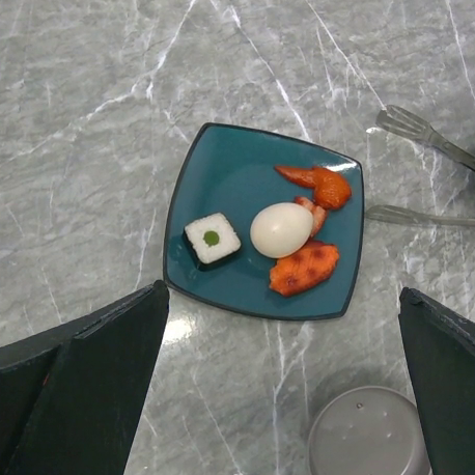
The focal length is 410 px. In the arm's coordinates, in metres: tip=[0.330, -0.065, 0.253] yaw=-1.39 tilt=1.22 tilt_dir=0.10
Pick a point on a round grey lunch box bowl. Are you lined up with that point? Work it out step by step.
Round grey lunch box bowl: pixel (367, 449)
Where the gripper would land if lowered vertically: (234, 350)
Offset right in the image: about 0.125 m
Offset up in the image: about -0.085 m
Image right, in the arm's axes = (cos(yaw), sin(yaw)) = (cos(-1.39), sin(-1.39)) = (0.180, -0.984)
Image up, in the arm's axes = (-sin(yaw), cos(yaw)) = (0.984, 0.180)
Move = offset right * image right + offset up * image up = 0.125 * (0.180, -0.984) + (-0.085) * (0.984, 0.180) = (-0.061, -0.138) m
Target = tip + move = (0.330, -0.065) + (-0.061, -0.138) = (0.269, -0.203) m
Length of the move = sqrt((-0.061)^2 + (-0.138)^2) = 0.151 m
Lined up (within 0.02 m)? 0.151 >= 0.02, so no
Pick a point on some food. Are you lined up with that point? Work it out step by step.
Food: pixel (282, 226)
Where the gripper would land if lowered vertically: (234, 350)
Offset right in the image: about 0.032 m
Offset up in the image: about 0.104 m
Image right, in the arm's axes = (cos(yaw), sin(yaw)) = (cos(-1.39), sin(-1.39)) = (0.180, -0.984)
Image up, in the arm's axes = (-sin(yaw), cos(yaw)) = (0.984, 0.180)
Move = offset right * image right + offset up * image up = 0.032 * (0.180, -0.984) + 0.104 * (0.984, 0.180) = (0.108, -0.013) m
Target = tip + move = (0.330, -0.065) + (0.108, -0.013) = (0.438, -0.078) m
Length of the move = sqrt(0.108^2 + (-0.013)^2) = 0.109 m
Lined up (within 0.02 m)? 0.109 >= 0.02, so no
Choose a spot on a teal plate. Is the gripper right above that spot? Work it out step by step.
Teal plate: pixel (229, 176)
Where the gripper would land if lowered vertically: (234, 350)
Offset right in the image: about -0.016 m
Offset up in the image: about 0.165 m
Image right, in the arm's axes = (cos(yaw), sin(yaw)) = (cos(-1.39), sin(-1.39)) = (0.180, -0.984)
Image up, in the arm's axes = (-sin(yaw), cos(yaw)) = (0.984, 0.180)
Move = offset right * image right + offset up * image up = -0.016 * (0.180, -0.984) + 0.165 * (0.984, 0.180) = (0.159, 0.045) m
Target = tip + move = (0.330, -0.065) + (0.159, 0.045) = (0.489, -0.020) m
Length of the move = sqrt(0.159^2 + 0.045^2) = 0.165 m
Lined up (within 0.02 m)? 0.165 >= 0.02, so no
